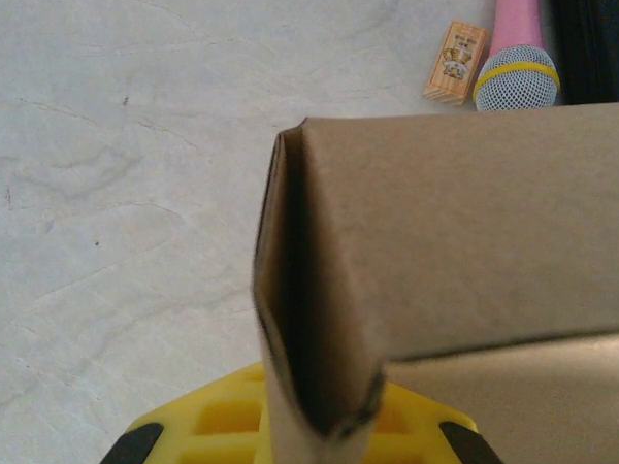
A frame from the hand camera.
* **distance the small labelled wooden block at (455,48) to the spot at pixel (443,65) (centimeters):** 1.7
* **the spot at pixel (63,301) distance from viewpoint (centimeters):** 28.4
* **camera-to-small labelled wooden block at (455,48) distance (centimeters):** 30.0
